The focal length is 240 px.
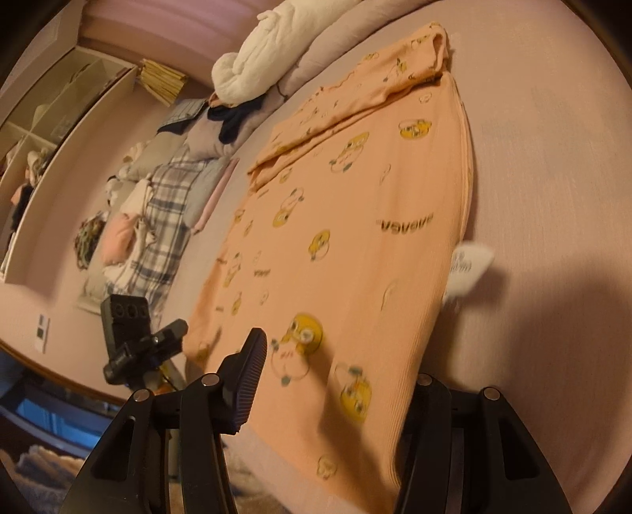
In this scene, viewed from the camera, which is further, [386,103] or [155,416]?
[386,103]

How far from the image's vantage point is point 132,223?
0.704m

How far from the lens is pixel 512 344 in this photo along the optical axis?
0.060 meters

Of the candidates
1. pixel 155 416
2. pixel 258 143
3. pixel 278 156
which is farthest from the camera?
pixel 258 143

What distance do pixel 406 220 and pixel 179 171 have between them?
1.011 meters

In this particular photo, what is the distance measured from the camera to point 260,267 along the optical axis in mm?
212

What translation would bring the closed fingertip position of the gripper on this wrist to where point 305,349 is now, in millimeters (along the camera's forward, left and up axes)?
(1, 6, -7)

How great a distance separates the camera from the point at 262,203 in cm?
28.2

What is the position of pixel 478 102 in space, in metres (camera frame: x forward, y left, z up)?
(0.096, -0.101, 0.103)

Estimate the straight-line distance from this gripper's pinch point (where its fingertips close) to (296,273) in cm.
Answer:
5.3

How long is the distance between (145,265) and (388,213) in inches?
35.06

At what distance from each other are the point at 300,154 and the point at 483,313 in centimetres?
25.1

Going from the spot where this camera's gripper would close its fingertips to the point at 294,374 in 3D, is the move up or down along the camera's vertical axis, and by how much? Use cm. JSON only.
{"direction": "down", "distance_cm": 2.1}

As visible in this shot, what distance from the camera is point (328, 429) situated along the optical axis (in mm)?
95

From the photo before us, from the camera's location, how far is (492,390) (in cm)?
5.9

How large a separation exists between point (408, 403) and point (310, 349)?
6.8cm

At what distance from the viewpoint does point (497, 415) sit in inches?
1.93

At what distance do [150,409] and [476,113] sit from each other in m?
0.207

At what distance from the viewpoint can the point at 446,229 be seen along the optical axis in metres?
0.089

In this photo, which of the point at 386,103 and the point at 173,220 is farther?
the point at 173,220

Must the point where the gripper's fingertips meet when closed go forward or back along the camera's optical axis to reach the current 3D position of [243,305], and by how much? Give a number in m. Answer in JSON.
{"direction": "forward", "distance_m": 0.079}

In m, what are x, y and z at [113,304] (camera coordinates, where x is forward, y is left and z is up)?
(0.207, 0.232, -0.038)

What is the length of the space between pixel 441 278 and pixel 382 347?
0.116 ft

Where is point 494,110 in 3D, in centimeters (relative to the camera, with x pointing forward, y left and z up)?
(8.7, -10.3, 9.2)

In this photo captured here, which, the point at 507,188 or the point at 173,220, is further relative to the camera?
the point at 173,220

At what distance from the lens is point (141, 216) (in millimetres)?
747

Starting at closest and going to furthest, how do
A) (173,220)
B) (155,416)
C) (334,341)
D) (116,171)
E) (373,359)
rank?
(155,416)
(373,359)
(334,341)
(173,220)
(116,171)
